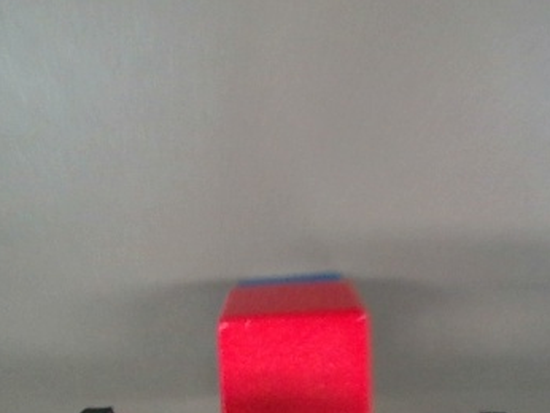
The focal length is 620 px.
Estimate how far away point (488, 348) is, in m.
0.308
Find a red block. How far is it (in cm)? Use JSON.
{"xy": [294, 383], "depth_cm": 21.8}
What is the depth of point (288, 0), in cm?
28.6
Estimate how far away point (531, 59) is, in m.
0.298
